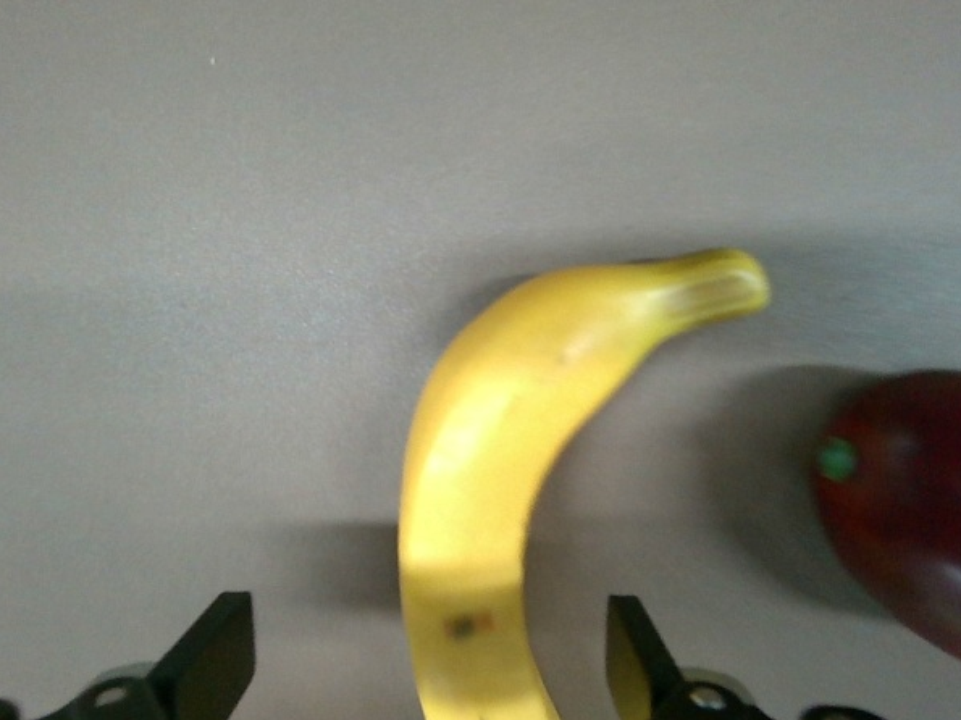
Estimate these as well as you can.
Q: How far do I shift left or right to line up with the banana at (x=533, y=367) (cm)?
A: right: 2.6 centimeters
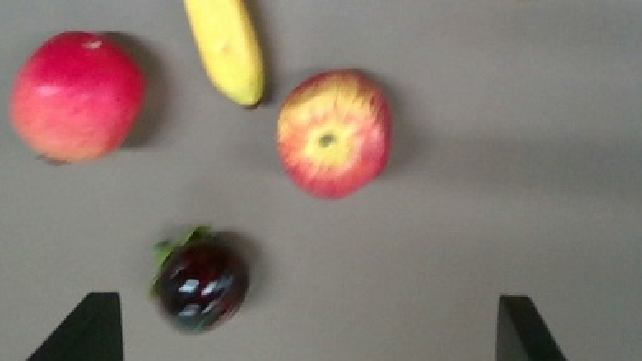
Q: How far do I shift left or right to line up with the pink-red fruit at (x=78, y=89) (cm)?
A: left: 14.7 centimeters
